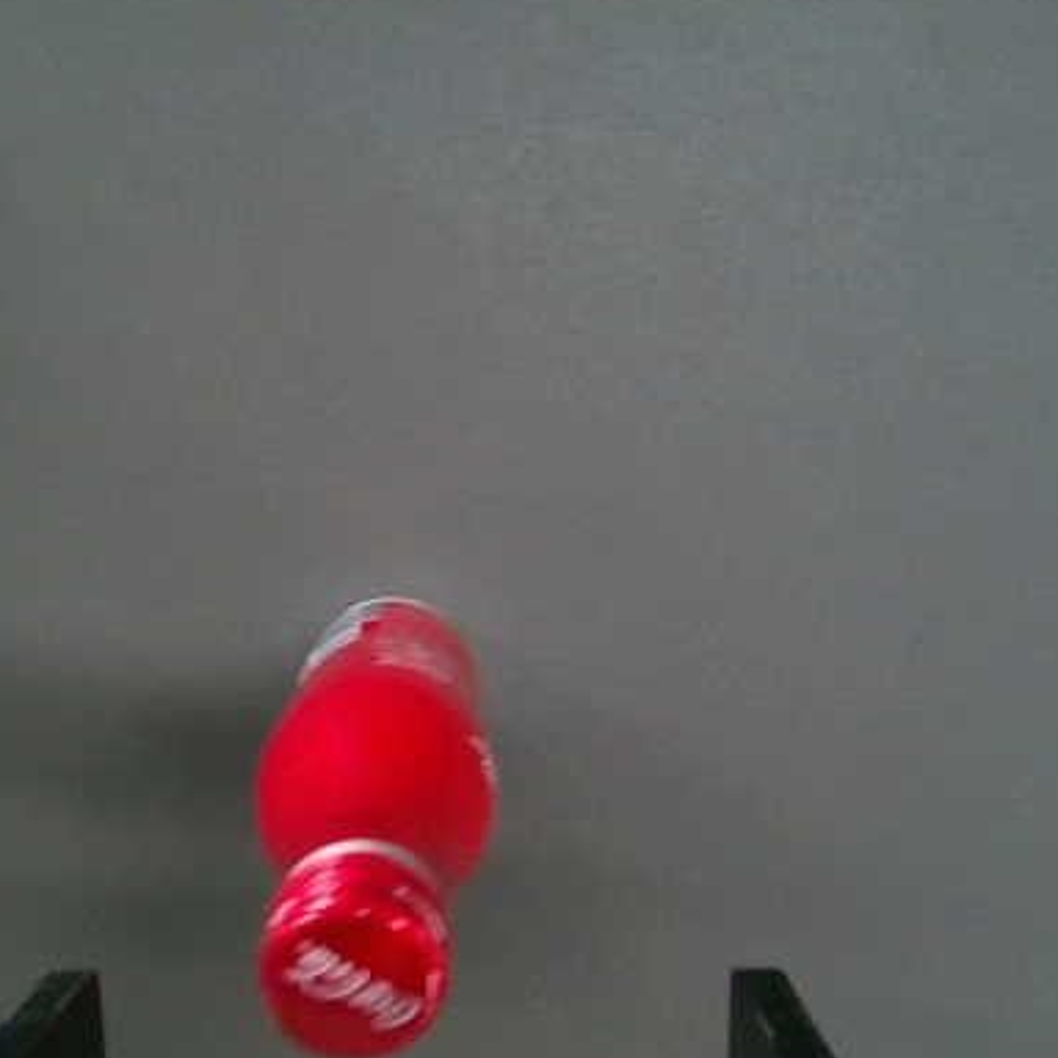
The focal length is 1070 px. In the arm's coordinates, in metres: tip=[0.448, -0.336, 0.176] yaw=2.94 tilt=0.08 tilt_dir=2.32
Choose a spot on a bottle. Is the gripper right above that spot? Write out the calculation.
Bottle: pixel (377, 785)
Spot straight below the gripper: (404, 988)
Offset right in the image ≈ -0.005 m
Offset up in the image ≈ 0.017 m
Image right, in the arm's axes = (cos(yaw), sin(yaw)) = (cos(2.94), sin(2.94)) = (-0.980, 0.200)
Image up, in the arm's axes = (-sin(yaw), cos(yaw)) = (-0.200, -0.980)
Move = offset right * image right + offset up * image up = -0.005 * (-0.980, 0.200) + 0.017 * (-0.200, -0.980) = (0.001, -0.018) m
New position = tip + move = (0.448, -0.336) + (0.001, -0.018) = (0.449, -0.354) m
Length of the move = sqrt(0.001^2 + (-0.018)^2) = 0.018 m
Lined up (within 0.02 m)? 0.018 < 0.02, so yes
